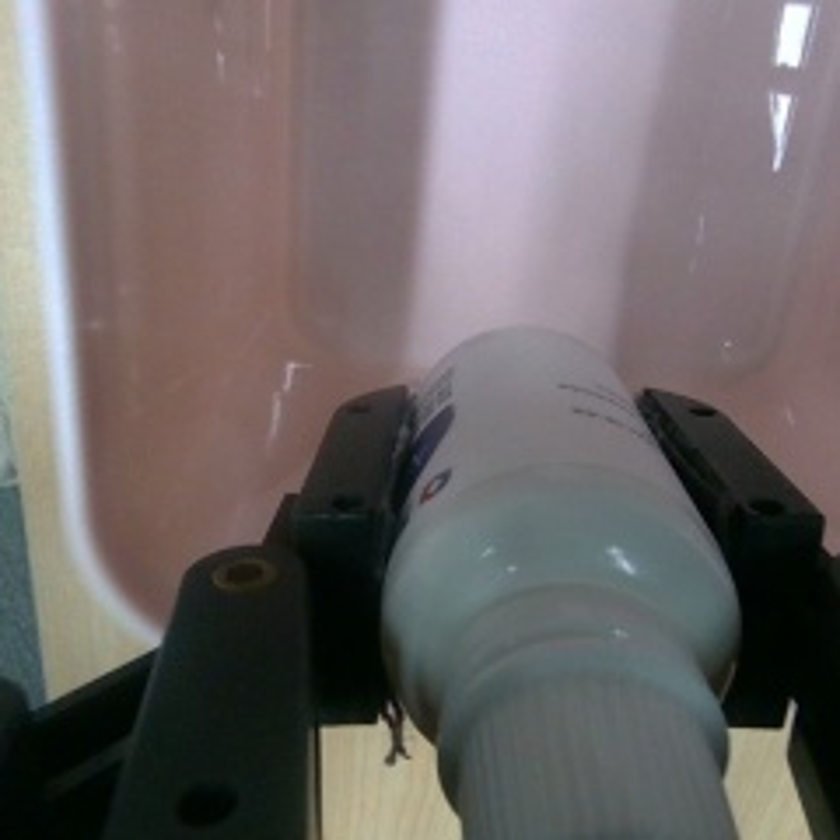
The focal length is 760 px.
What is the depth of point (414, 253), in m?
0.209
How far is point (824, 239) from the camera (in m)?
0.207
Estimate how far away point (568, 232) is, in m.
0.208
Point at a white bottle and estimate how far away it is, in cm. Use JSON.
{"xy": [558, 607], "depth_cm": 6.2}
